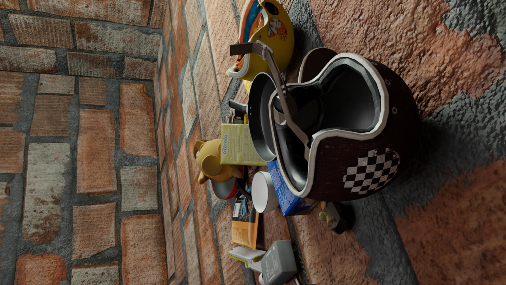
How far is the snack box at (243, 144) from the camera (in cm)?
103.3
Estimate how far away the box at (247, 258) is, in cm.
112.2
